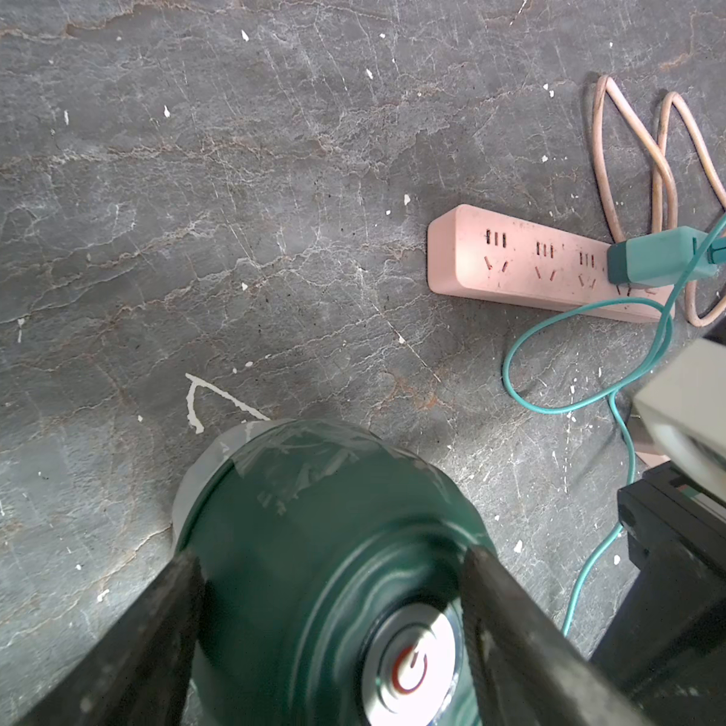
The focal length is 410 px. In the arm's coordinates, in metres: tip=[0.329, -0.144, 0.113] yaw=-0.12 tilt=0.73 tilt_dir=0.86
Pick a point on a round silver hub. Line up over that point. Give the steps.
Round silver hub: pixel (409, 661)
Where the gripper would land: (329, 576)
Gap right in the picture ≈ 0.012 m
Gap up in the picture ≈ -0.013 m
Picture right, in the arm's axes = (cos(yaw), sin(yaw)) = (cos(-0.12), sin(-0.12)) = (0.993, -0.120)
Picture up, in the arm's axes = (-sin(yaw), cos(yaw)) = (0.120, 0.993)
Move = gap right × picture right + gap up × picture up = 0.012 × (0.993, -0.120) + (-0.013) × (0.120, 0.993) = (0.010, -0.014) m
New position = tip + move = (0.329, -0.144) + (0.010, -0.014) = (0.339, -0.158) m
Length of the move = √(0.010² + (-0.014)²) = 0.017 m
Lined up before the move (within 0.02 m)? 0.017 < 0.02, so yes
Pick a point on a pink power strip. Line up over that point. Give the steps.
Pink power strip: pixel (502, 258)
Where the gripper would land: (329, 576)
Gap right in the picture ≈ 0.145 m
Gap up in the picture ≈ 0.113 m
Picture right, in the arm's axes = (cos(yaw), sin(yaw)) = (cos(-0.12), sin(-0.12)) = (0.993, -0.120)
Picture up, in the arm's axes = (-sin(yaw), cos(yaw)) = (0.120, 0.993)
Move = gap right × picture right + gap up × picture up = 0.145 × (0.993, -0.120) + 0.113 × (0.120, 0.993) = (0.158, 0.095) m
New position = tip + move = (0.329, -0.144) + (0.158, 0.095) = (0.487, -0.049) m
Length of the move = √(0.158² + 0.095²) = 0.184 m
Lined up before the move (within 0.02 m)? 0.184 ≥ 0.02, so no
